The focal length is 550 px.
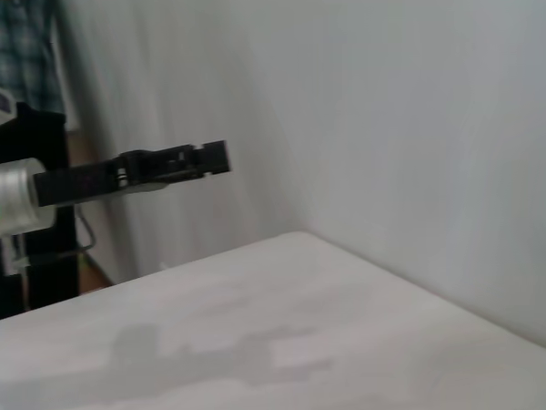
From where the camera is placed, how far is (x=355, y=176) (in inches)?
27.04

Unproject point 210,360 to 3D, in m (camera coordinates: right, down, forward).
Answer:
(-0.063, 0.158, 0.563)

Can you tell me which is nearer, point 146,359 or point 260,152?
point 146,359

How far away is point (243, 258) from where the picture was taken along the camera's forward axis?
0.777 m

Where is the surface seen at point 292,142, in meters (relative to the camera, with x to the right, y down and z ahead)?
(0.028, -0.090, 0.791)

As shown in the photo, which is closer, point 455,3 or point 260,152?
point 455,3

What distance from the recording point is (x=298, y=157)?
78.9 cm

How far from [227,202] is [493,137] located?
611 millimetres

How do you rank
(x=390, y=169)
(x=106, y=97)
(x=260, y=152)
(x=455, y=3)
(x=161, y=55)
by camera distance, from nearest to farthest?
(x=455, y=3) < (x=390, y=169) < (x=260, y=152) < (x=161, y=55) < (x=106, y=97)

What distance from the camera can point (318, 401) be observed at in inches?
19.11

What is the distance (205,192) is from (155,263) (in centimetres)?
51.0

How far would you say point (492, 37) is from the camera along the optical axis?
18.73 inches

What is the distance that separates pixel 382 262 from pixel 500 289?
0.172m

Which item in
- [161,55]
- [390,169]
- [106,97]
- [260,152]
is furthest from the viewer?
[106,97]

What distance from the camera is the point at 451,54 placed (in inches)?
20.35

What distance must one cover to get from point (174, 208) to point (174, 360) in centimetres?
75.1

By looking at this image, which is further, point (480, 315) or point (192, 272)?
point (192, 272)

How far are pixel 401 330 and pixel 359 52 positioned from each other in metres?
0.308

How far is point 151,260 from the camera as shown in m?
1.561

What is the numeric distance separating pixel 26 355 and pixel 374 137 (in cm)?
46.0

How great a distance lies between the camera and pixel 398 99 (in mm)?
589

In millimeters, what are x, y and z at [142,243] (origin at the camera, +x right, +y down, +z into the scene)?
(-377, 112, 1602)

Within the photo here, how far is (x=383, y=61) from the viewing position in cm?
59.3
